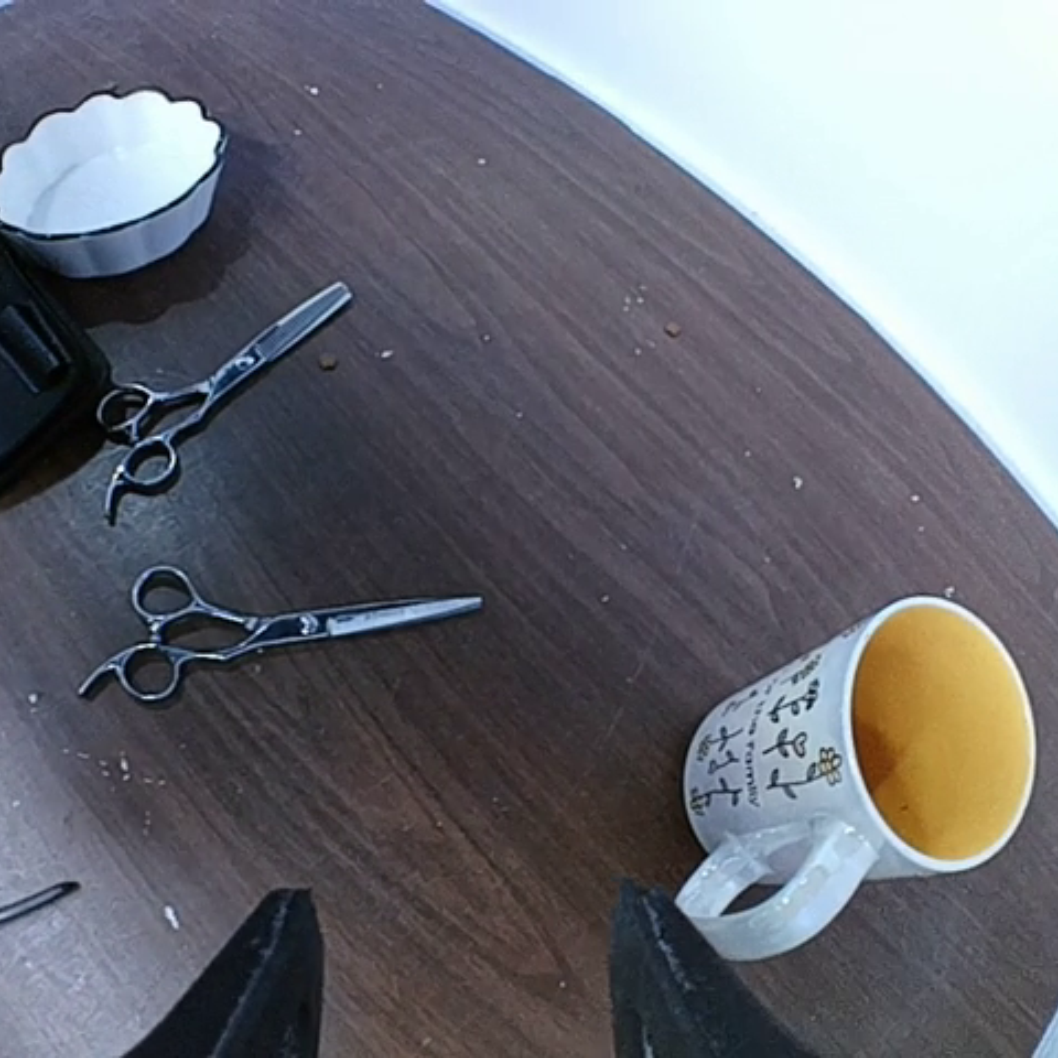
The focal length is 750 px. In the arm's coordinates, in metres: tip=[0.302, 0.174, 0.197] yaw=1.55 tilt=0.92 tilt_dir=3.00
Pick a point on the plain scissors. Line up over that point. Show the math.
Plain scissors: pixel (307, 627)
Spot straight below the gripper: (386, 906)
Error right in the picture ≈ -0.034 m
Error up in the picture ≈ 0.110 m
Picture right, in the arm's axes = (cos(yaw), sin(yaw)) = (cos(1.55), sin(1.55)) = (0.021, 1.000)
Picture up, in the arm's axes = (-sin(yaw), cos(yaw)) = (-1.000, 0.021)
Move = error right × picture right + error up × picture up = -0.034 × (0.021, 1.000) + 0.110 × (-1.000, 0.021) = (-0.111, -0.032) m
New position = tip + move = (0.302, 0.174) + (-0.111, -0.032) = (0.191, 0.142) m
Length of the move = √((-0.111)² + (-0.032)²) = 0.116 m
Lined up to begin with (within 0.02 m)? 0.116 ≥ 0.02, so no
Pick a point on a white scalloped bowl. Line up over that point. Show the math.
White scalloped bowl: pixel (106, 186)
Spot straight below the gripper: (386, 906)
Error right in the picture ≈ -0.186 m
Error up in the picture ≈ 0.367 m
Picture right, in the arm's axes = (cos(yaw), sin(yaw)) = (cos(1.55), sin(1.55)) = (0.021, 1.000)
Picture up, in the arm's axes = (-sin(yaw), cos(yaw)) = (-1.000, 0.021)
Move = error right × picture right + error up × picture up = -0.186 × (0.021, 1.000) + 0.367 × (-1.000, 0.021) = (-0.371, -0.178) m
New position = tip + move = (0.302, 0.174) + (-0.371, -0.178) = (-0.069, -0.004) m
Length of the move = √((-0.371)² + (-0.178)²) = 0.411 m
Lined up to begin with (within 0.02 m)? 0.411 ≥ 0.02, so no
